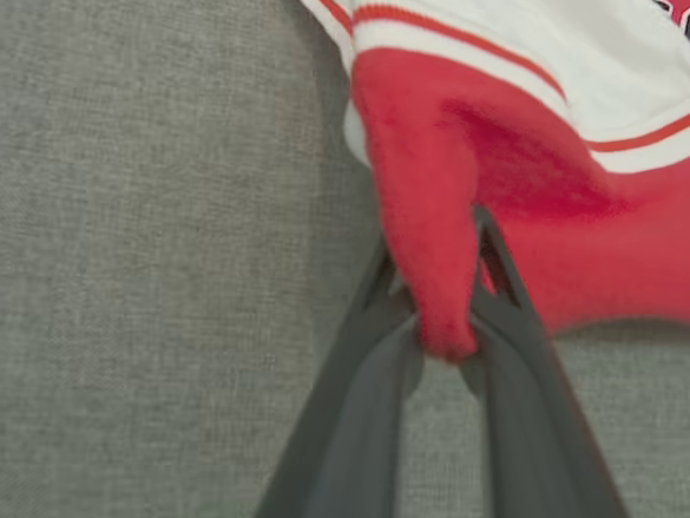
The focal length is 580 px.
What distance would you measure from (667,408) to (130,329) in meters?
0.155

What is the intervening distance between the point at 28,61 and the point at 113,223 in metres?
0.048

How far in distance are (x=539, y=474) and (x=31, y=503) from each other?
0.376 ft

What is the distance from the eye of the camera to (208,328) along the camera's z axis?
0.485ft

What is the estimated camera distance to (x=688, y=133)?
0.595 feet

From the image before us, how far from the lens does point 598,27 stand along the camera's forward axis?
17.8 cm

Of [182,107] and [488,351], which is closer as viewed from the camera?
[488,351]

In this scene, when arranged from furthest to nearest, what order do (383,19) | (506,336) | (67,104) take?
(67,104) → (383,19) → (506,336)

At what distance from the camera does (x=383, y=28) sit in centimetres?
12.7

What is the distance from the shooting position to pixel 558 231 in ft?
0.505

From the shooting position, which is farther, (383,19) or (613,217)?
(613,217)

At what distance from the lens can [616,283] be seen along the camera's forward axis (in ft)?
0.522

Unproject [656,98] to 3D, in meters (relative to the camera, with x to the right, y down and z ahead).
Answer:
(0.107, -0.055, 0.181)

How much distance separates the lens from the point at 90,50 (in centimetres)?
15.6

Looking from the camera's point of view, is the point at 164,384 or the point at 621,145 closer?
the point at 164,384

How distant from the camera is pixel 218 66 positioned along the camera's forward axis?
0.163 m

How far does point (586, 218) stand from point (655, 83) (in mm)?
65

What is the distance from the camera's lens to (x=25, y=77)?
151mm

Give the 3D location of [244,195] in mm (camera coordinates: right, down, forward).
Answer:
(-26, -17, 156)

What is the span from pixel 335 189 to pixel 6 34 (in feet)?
0.304

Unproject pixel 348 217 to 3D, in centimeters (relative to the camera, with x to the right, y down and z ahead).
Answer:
(0.1, -1.2, 16.1)

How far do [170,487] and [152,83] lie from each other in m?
0.100

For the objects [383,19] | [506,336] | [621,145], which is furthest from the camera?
[621,145]
